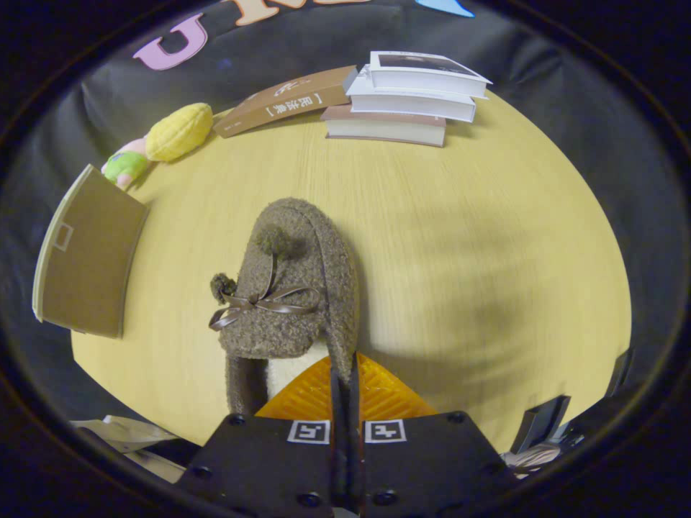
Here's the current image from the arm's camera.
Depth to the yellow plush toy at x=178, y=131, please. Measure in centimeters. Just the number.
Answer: 30.1
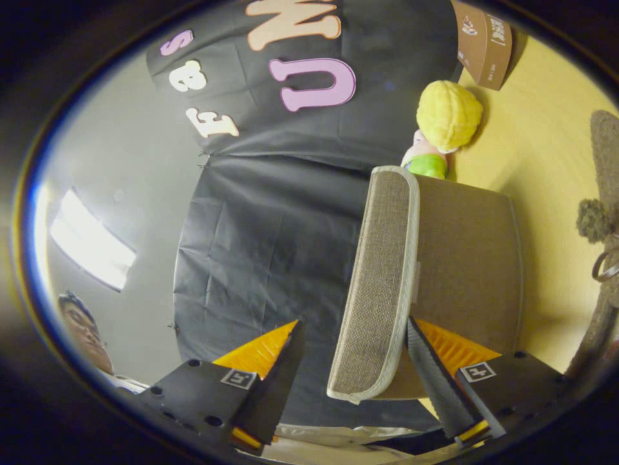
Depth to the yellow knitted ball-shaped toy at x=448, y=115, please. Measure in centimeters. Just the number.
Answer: 23.8
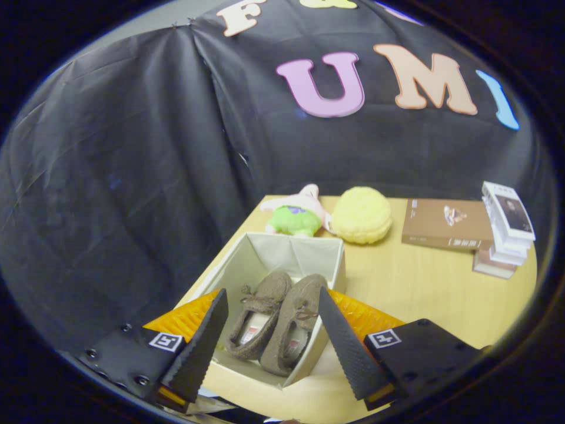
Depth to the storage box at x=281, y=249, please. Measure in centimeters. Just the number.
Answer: 36.4
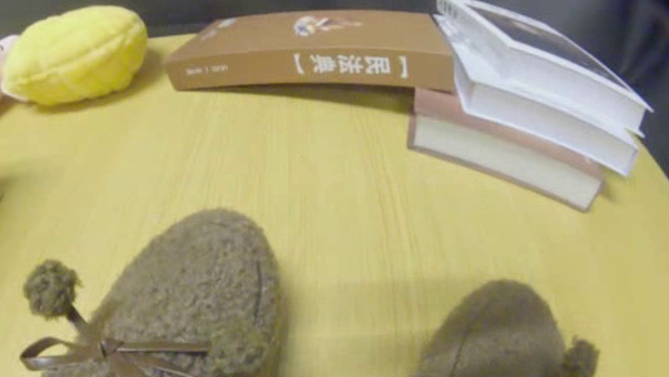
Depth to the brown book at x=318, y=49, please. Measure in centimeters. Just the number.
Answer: 34.7
